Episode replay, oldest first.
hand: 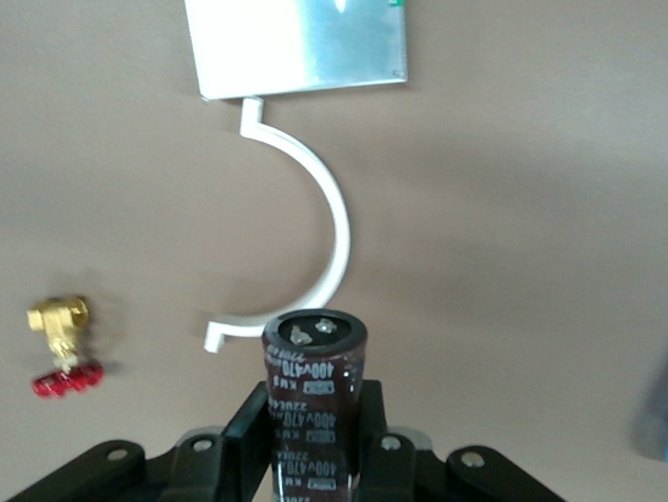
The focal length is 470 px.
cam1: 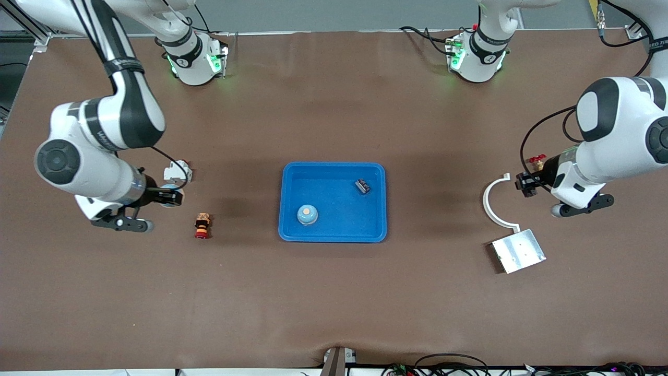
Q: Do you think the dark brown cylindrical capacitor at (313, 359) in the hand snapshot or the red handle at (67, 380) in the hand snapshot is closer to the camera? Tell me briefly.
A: The dark brown cylindrical capacitor is closer to the camera.
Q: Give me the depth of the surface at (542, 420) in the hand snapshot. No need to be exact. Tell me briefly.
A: Roughly 17 inches.
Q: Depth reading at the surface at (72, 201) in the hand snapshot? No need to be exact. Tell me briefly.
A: Somewhere near 14 inches.
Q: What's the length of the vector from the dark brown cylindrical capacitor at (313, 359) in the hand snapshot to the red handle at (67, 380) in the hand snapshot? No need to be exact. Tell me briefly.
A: Roughly 13 inches in a straight line.
